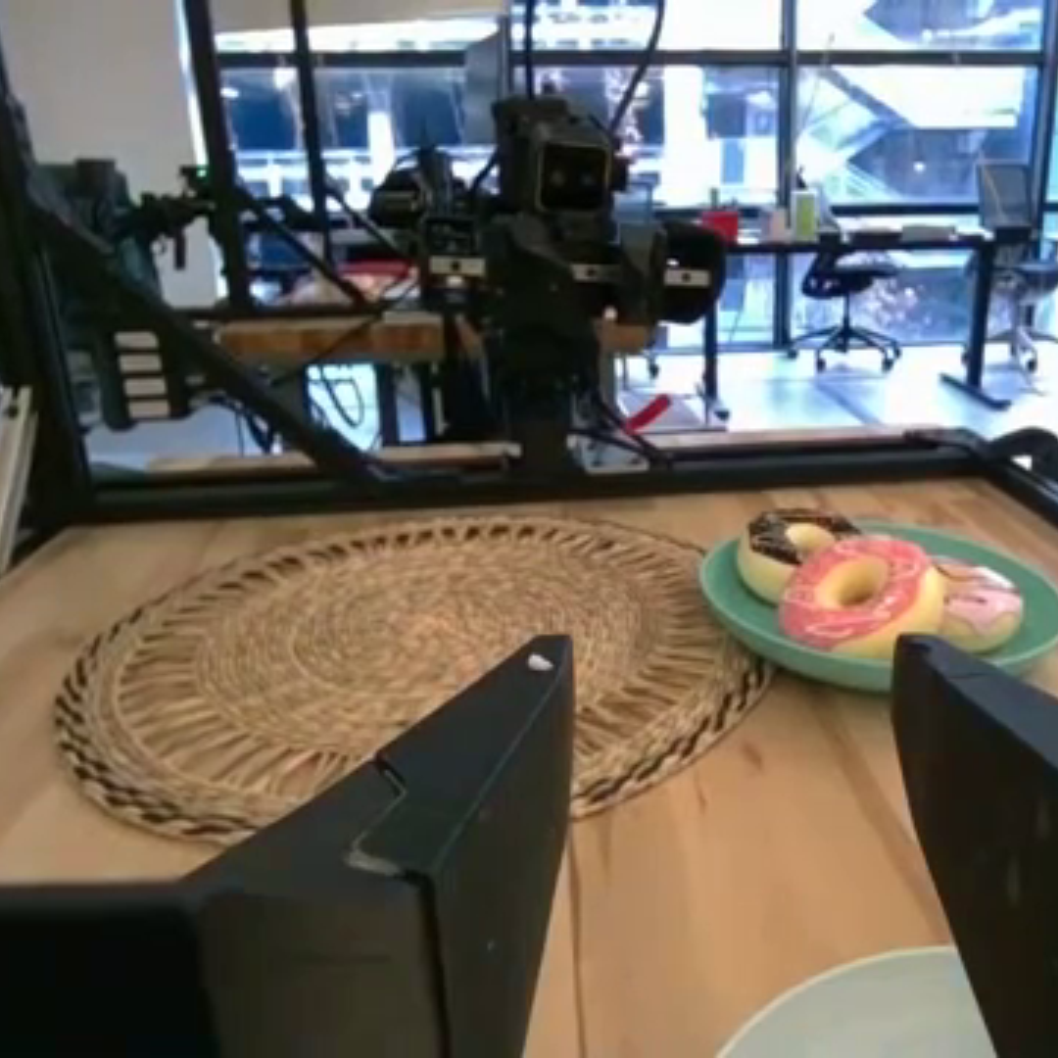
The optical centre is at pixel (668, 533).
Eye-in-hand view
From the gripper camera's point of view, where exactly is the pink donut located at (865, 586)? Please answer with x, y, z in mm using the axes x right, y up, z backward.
(105, -31, -497)

